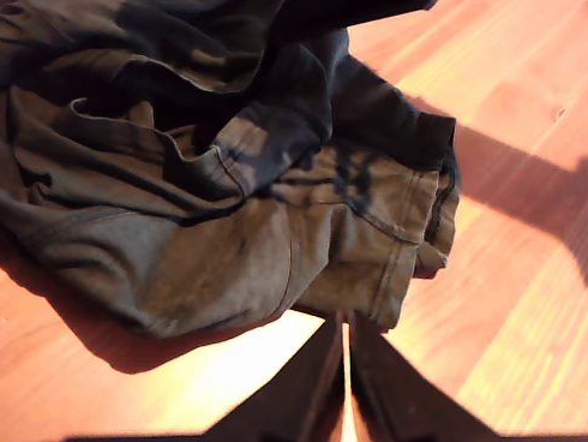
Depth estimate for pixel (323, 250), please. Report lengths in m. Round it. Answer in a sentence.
Pixel (323, 250) sits 0.26 m from the camera.
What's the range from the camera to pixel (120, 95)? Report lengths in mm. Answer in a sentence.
Seen from the camera, pixel (120, 95) lies at a depth of 266 mm.
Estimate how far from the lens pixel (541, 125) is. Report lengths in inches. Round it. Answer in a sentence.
From where the picture was taken, pixel (541, 125) is about 14 in away.
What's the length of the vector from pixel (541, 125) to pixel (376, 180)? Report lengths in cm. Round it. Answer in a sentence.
The segment joining pixel (541, 125) and pixel (376, 180) has a length of 15 cm.
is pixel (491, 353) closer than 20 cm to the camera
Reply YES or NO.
NO
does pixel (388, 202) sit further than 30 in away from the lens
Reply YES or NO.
NO
